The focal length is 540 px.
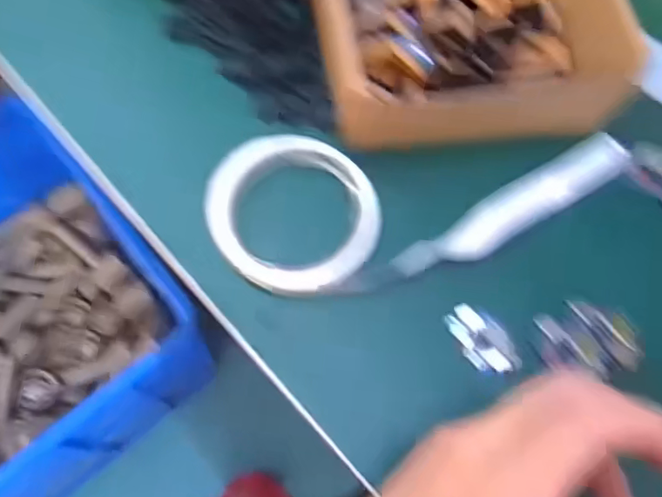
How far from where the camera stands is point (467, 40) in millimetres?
351

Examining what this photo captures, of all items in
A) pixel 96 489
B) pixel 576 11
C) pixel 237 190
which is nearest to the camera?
pixel 237 190

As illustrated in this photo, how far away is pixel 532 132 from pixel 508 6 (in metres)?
0.087

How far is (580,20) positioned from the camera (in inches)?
13.60

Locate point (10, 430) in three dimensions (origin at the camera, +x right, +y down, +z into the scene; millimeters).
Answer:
(-498, 278, 814)

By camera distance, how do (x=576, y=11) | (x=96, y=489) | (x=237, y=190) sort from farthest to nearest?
(x=96, y=489)
(x=576, y=11)
(x=237, y=190)

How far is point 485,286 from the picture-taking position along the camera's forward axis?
32.2 cm

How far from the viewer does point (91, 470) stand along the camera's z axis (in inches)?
35.12

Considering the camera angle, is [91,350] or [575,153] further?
[91,350]

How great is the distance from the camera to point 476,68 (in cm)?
35.1

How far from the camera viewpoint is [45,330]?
0.911 metres

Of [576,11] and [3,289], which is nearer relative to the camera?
[576,11]

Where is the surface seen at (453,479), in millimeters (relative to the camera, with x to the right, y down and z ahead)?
(42, 83, 217)

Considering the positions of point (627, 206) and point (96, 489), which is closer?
point (627, 206)

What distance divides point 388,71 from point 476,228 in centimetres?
11.1

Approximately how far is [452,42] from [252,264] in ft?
0.633

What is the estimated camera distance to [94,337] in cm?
90.6

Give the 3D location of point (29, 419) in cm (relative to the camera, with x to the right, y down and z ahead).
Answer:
(-48.0, 26.8, 83.5)

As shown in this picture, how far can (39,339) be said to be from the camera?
35.77 inches

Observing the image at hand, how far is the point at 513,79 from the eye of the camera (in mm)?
349

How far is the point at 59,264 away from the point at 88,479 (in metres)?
0.356

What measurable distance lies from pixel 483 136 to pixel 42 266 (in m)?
0.816

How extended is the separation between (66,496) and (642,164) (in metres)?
0.921
